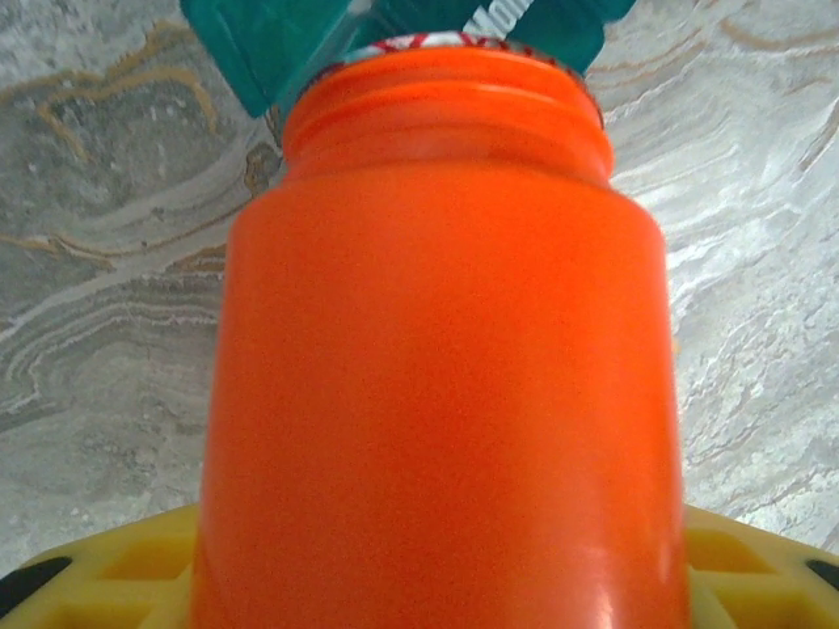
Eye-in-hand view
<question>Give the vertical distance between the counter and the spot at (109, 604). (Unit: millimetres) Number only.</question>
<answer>60</answer>
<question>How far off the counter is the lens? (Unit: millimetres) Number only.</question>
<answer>116</answer>
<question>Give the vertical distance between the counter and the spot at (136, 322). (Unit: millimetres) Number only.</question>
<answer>0</answer>
